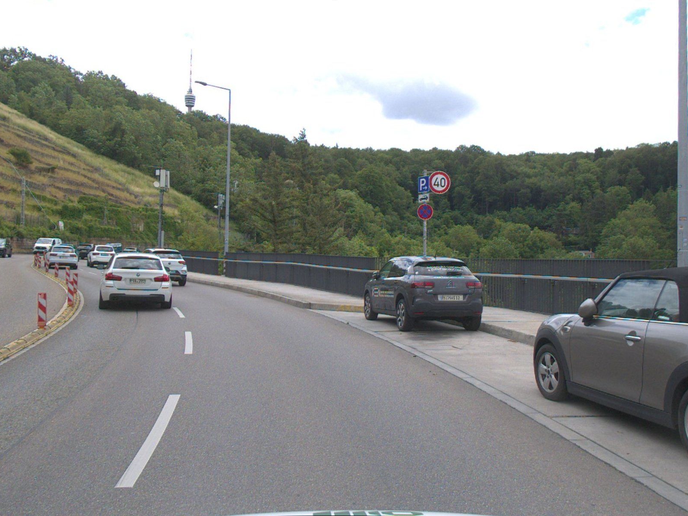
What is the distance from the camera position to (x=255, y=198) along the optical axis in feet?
169

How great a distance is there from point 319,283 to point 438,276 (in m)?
13.7

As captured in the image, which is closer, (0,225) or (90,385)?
(90,385)

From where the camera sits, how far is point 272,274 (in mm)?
32503

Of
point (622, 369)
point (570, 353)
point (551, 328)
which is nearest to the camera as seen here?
point (622, 369)

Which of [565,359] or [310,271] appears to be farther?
[310,271]

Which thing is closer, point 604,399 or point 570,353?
point 604,399

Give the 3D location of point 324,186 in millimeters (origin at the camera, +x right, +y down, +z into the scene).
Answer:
(-1152, -4022, 40910)

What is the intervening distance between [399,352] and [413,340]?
1690 millimetres

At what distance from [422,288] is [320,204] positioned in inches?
1076

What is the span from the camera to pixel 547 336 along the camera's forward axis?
25.9ft

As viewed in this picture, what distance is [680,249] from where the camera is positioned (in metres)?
12.9

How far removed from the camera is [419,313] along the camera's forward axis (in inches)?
541

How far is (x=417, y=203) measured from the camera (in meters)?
18.8

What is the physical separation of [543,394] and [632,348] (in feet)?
5.91

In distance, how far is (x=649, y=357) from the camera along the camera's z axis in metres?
5.88

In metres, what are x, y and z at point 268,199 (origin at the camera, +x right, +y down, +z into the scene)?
(-5.48, -4.05, 50.47)

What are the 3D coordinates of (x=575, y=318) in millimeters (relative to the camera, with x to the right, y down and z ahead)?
(2418, 601, 7301)

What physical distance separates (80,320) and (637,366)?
12.7m

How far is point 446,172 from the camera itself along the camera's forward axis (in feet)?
62.1

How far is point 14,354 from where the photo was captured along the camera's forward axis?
33.6 ft

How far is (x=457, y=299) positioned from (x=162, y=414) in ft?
27.8

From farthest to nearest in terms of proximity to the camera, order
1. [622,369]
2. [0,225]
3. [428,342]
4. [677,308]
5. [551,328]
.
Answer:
[0,225] → [428,342] → [551,328] → [622,369] → [677,308]
